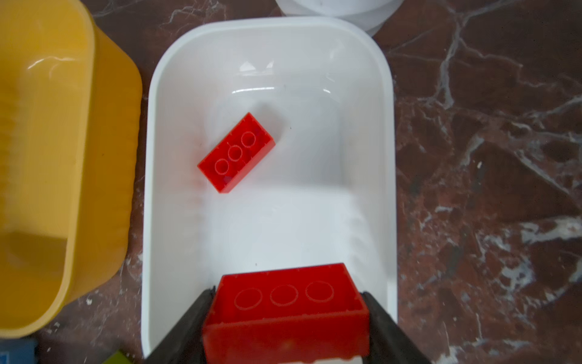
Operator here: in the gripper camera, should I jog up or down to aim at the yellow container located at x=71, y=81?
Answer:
Up, as the camera sees it.
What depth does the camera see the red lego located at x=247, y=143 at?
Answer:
Around 7.0 inches.
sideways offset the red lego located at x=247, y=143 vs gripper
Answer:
Just about 1.1 inches to the left.
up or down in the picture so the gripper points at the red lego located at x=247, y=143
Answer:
Looks like up.
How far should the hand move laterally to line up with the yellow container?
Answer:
It comes to 8.7 inches to the left.
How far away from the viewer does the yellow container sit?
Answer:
It's roughly 8.5 inches from the lens.
